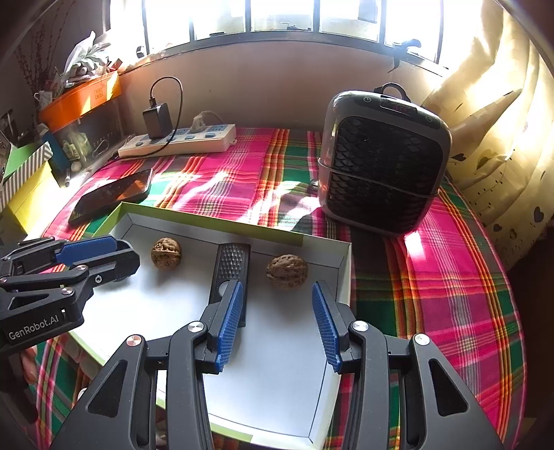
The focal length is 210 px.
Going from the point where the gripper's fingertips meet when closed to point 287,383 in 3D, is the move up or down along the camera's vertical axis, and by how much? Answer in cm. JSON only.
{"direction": "down", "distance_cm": 6.6}

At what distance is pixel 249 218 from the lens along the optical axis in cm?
22.5

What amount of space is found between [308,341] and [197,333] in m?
0.094

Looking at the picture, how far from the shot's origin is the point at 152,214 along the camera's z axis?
7.57 inches

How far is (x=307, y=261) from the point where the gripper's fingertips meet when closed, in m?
0.059

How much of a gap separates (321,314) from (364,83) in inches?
17.42

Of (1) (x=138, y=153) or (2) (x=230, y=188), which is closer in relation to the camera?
(2) (x=230, y=188)

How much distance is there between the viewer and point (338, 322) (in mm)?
80

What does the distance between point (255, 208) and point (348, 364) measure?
193 mm

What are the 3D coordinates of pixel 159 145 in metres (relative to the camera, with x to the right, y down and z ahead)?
(-0.215, -0.160, 0.329)

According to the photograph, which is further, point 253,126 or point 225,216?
point 253,126

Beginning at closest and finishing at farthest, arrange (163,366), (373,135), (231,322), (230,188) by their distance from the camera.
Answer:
1. (163,366)
2. (231,322)
3. (373,135)
4. (230,188)

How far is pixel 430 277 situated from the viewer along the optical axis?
171 mm

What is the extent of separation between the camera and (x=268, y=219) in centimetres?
22.3

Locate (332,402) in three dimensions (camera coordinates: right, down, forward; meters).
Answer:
(0.030, 0.091, 0.083)

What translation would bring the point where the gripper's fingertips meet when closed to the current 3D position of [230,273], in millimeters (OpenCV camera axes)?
(-34, -6, 22)

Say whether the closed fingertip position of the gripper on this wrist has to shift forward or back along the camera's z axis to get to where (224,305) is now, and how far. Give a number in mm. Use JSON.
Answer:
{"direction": "back", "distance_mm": 36}

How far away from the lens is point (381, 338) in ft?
0.222

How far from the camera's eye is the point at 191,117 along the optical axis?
17.48 inches

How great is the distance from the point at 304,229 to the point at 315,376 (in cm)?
13.8

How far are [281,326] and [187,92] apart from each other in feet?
1.722

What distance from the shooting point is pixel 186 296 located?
0.161 meters

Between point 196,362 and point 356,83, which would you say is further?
point 356,83

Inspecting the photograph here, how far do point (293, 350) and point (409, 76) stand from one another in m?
0.507

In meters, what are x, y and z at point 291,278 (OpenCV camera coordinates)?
(0.011, 0.033, 0.151)

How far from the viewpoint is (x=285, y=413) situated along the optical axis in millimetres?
103

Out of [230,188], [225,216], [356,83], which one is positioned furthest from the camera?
[356,83]
